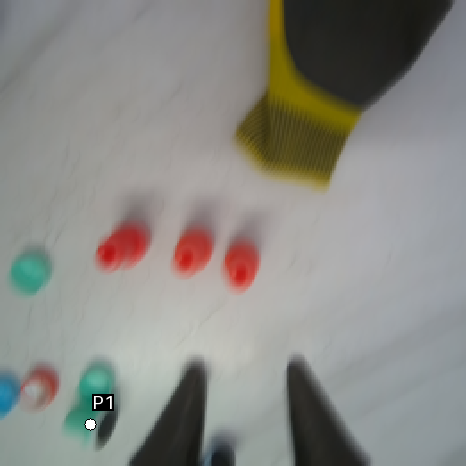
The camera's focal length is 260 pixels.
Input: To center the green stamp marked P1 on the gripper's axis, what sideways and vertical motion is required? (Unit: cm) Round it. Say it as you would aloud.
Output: left twelve centimetres, down thirteen centimetres
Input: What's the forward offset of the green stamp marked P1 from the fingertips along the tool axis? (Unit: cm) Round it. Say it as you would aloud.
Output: five centimetres
